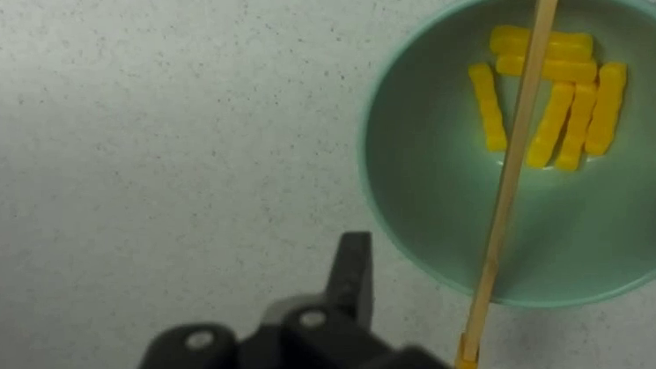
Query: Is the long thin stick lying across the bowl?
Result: Yes, the stick lies across the bowl.
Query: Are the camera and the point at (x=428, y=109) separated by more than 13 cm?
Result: Yep
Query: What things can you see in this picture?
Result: I can see a green bowl, several yellow pieces, a long thin tan stick, a pale speckled surface and part of a dark gripper.
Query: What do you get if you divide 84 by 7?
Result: It's 12.
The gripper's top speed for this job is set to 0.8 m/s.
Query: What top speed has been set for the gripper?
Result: 0.8 m/s
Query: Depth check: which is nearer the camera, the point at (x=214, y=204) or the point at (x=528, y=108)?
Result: The point at (x=528, y=108)
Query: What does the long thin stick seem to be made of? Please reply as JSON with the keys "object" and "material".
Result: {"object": "long thin stick", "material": "wood"}
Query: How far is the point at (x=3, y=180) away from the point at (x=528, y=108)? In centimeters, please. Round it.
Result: 39 cm
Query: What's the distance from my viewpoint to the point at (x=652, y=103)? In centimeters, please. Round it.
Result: 30 cm
